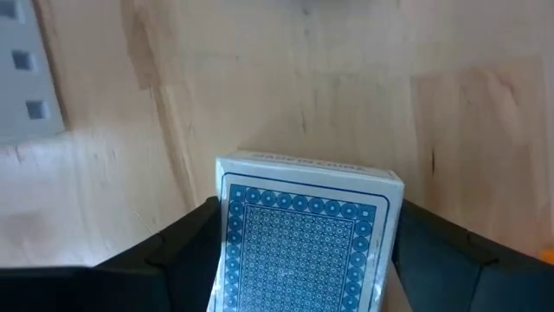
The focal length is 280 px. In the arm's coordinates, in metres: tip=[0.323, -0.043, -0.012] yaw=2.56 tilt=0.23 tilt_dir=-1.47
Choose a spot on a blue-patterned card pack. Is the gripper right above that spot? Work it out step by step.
Blue-patterned card pack: at (310, 211)
Going straight down, the gripper lands at: (305, 207)
Error right in the picture ≈ 0.003 m
Error up in the picture ≈ 0.005 m
Picture right, in the arm's axes = (cos(yaw), sin(yaw)) = (cos(2.56), sin(2.56)) = (-0.836, 0.549)
Picture up, in the arm's axes = (-sin(yaw), cos(yaw)) = (-0.549, -0.836)
Move = error right · picture right + error up · picture up = 0.003 · (-0.836, 0.549) + 0.005 · (-0.549, -0.836) = (-0.005, -0.003) m
Goal = tip + move = (0.323, -0.043) + (-0.005, -0.003) = (0.318, -0.046) m
Distance to move = √((-0.005)² + (-0.003)²) = 0.006 m
Lined up (within 0.02 m)? 0.006 < 0.02, so yes
